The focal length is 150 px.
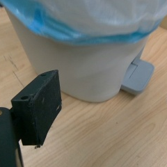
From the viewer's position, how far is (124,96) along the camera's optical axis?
24.3cm

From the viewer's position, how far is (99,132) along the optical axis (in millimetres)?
208

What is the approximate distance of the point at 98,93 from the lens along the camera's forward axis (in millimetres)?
216

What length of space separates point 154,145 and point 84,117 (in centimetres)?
10.3

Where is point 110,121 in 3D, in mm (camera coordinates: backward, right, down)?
(-217, 41, 56)

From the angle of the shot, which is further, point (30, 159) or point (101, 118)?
point (101, 118)

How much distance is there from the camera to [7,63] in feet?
0.987

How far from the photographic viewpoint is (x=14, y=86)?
26.5 centimetres

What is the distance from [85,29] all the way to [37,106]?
6.7cm

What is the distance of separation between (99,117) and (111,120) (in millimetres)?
19

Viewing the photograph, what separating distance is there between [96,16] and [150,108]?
178 mm

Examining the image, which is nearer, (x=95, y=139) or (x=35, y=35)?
(x=35, y=35)

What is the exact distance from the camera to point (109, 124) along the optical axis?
0.214 m

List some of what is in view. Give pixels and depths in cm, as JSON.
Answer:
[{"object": "pedal", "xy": [138, 76], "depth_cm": 22.9}]

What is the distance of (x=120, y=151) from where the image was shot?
0.191 metres

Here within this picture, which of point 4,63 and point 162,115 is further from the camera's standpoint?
point 4,63

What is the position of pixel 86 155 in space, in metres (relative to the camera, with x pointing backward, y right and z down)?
(-0.191, 0.004, 0.091)

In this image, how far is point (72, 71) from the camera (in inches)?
7.29
